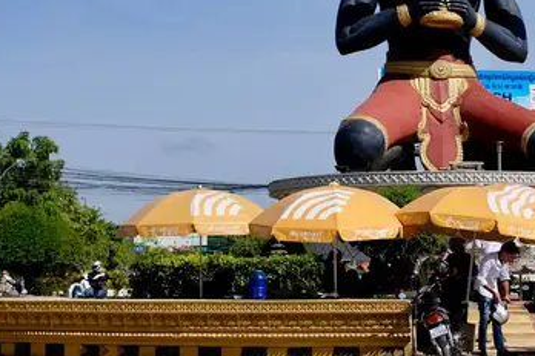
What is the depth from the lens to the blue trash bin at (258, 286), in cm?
1593.0
